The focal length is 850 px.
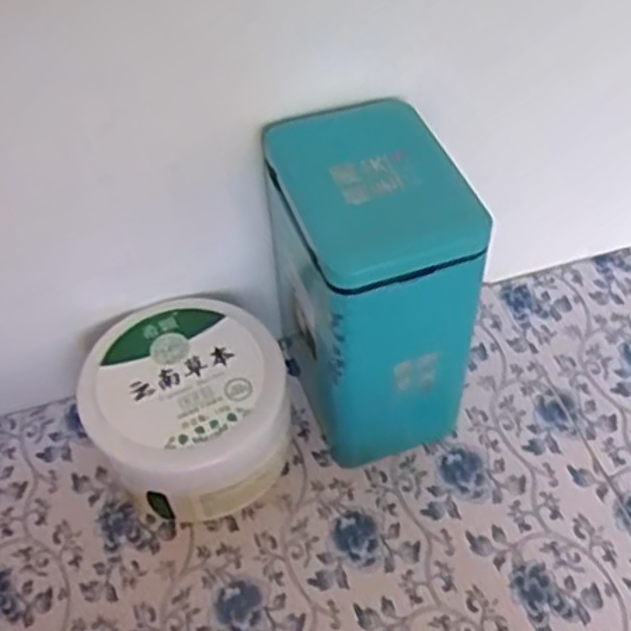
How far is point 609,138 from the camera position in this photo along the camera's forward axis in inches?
20.09

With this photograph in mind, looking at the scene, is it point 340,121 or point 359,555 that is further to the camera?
point 359,555

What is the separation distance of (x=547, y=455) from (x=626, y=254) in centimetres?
14.8

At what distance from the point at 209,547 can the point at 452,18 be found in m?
0.26

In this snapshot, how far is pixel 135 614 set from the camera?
1.184ft

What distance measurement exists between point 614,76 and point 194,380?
0.950ft

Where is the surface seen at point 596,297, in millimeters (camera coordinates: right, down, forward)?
(155, -10, 471)

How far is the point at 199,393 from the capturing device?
36.7 cm

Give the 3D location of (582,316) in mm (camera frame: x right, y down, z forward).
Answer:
(145, 0, 463)

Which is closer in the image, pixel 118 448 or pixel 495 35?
pixel 118 448

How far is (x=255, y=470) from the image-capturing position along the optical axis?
1.210ft

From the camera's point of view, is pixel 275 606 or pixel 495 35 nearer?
pixel 275 606

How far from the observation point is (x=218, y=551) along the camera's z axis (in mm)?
378

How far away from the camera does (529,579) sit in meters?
0.37

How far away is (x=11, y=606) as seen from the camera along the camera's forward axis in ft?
1.20

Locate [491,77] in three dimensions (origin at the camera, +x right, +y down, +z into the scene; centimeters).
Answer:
(8.8, -11.8, 42.6)

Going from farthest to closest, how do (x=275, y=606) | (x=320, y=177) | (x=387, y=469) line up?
1. (x=387, y=469)
2. (x=275, y=606)
3. (x=320, y=177)

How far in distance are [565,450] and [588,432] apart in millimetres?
17

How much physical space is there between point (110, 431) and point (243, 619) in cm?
9.8

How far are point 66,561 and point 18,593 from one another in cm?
2.4

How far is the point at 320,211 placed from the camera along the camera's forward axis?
31.8cm

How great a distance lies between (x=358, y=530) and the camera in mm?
383

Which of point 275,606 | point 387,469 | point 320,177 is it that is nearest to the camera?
point 320,177
